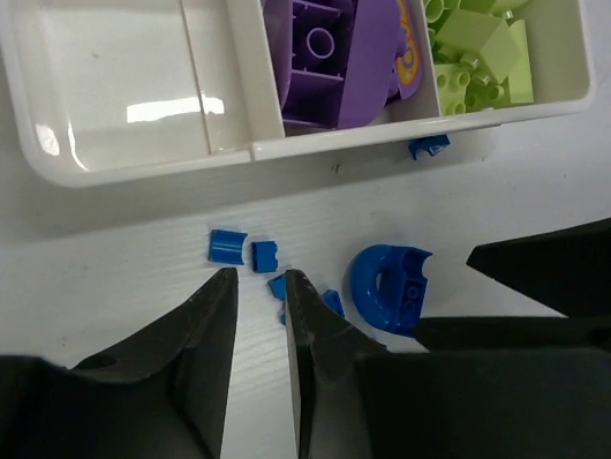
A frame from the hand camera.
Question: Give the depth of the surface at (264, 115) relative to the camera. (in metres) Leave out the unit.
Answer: 0.202

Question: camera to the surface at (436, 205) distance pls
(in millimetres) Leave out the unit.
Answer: 278

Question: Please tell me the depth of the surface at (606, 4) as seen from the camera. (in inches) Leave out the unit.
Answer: 13.9

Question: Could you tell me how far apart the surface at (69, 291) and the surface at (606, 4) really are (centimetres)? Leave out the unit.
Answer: 42.1

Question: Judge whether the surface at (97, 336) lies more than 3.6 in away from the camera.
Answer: yes

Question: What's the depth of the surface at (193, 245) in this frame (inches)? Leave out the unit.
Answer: 8.4

